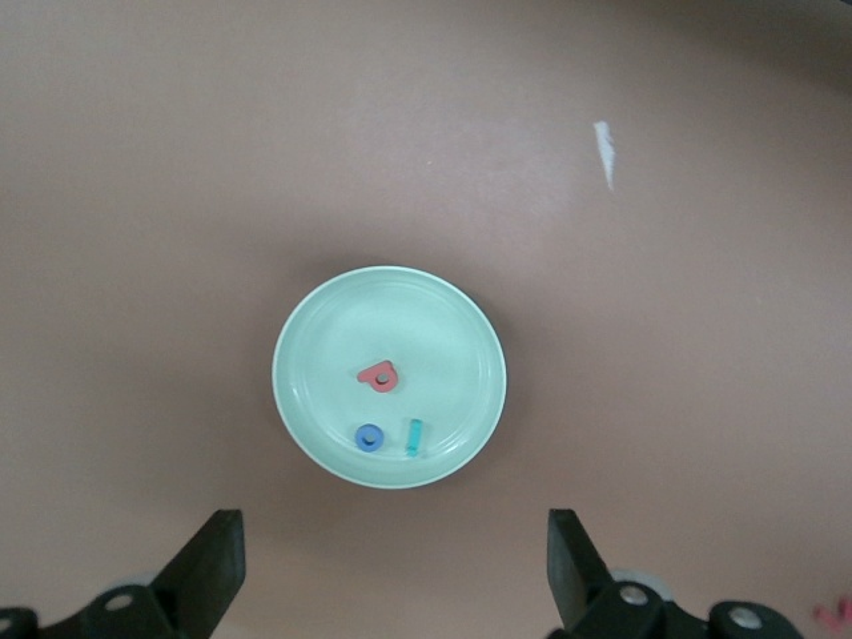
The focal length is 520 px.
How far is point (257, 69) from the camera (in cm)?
41.1
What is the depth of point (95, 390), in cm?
47.7
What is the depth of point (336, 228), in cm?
43.7
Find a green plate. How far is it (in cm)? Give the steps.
Location: (406, 318)
Opposite edges: (273, 377), (505, 377)
Apparent span = 505 − 273 = 232 px
True span ≈ 19.9 cm
Depth = focal length × true span / apparent span = 520 × 19.9 / 232 = 44.6 cm
